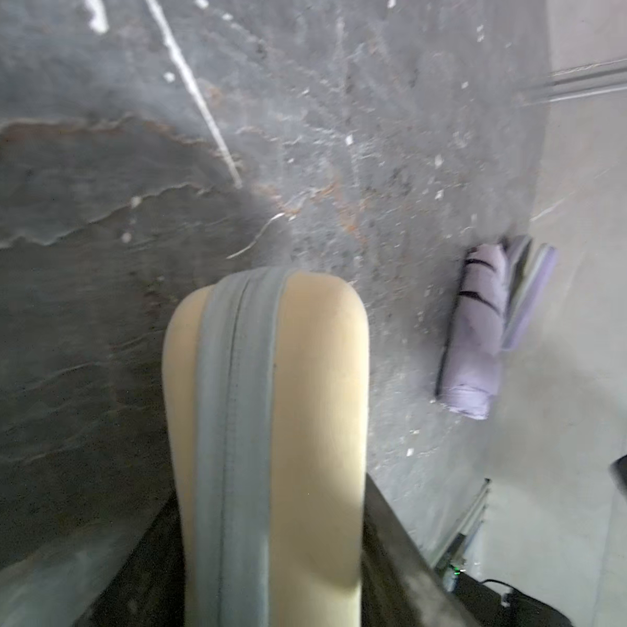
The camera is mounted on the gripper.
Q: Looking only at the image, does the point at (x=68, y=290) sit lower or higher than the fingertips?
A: higher
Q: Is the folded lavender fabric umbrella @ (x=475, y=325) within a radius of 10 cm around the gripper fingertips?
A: nope
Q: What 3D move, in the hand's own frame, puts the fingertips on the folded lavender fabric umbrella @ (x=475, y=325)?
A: right 19.2 cm, down 8.4 cm, forward 22.6 cm
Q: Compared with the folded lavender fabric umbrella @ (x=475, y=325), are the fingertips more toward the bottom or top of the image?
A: bottom
